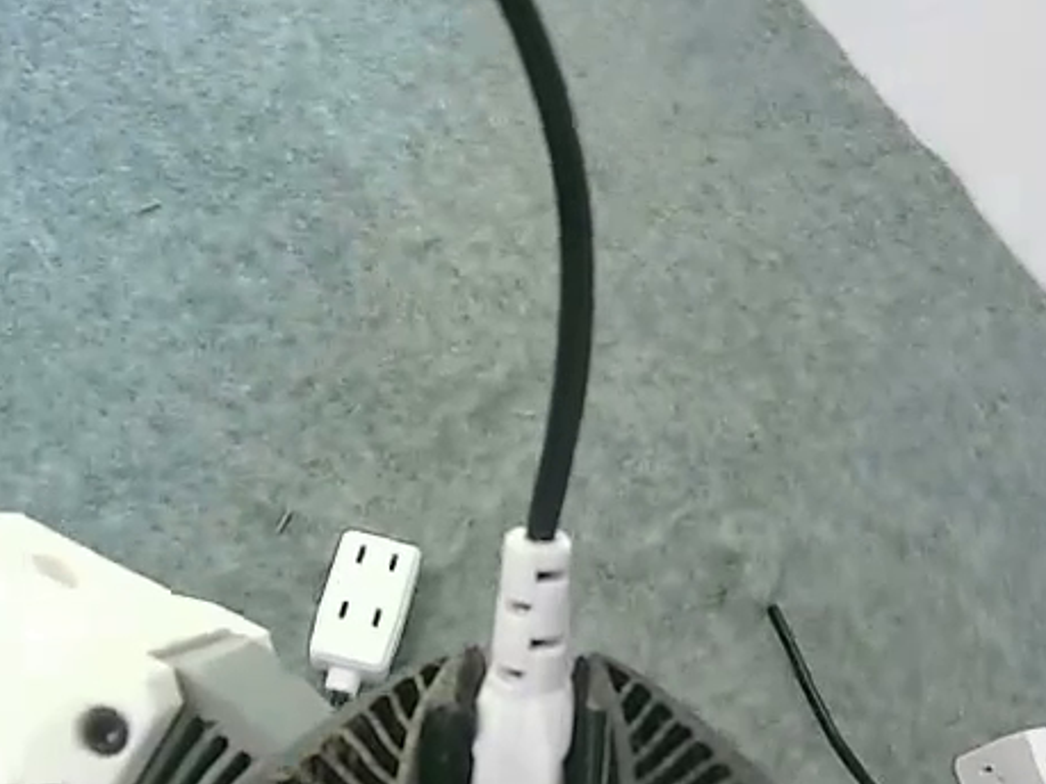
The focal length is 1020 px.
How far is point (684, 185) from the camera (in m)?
0.519
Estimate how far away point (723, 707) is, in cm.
39.6
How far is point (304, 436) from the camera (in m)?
0.409
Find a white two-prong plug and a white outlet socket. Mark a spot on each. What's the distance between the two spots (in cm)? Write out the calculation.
White two-prong plug: pixel (520, 744), depth ~ 11.7 cm
White outlet socket: pixel (365, 593), depth ~ 36.5 cm
Difference in the image plane ~ 7.3 cm
Depth difference = 36.5 - 11.7 = 24.8 cm
Straight-line distance = sqrt(difference in the image plane**2 + depth difference**2) = sqrt(7.3**2 + 24.8**2) = 25.9 cm
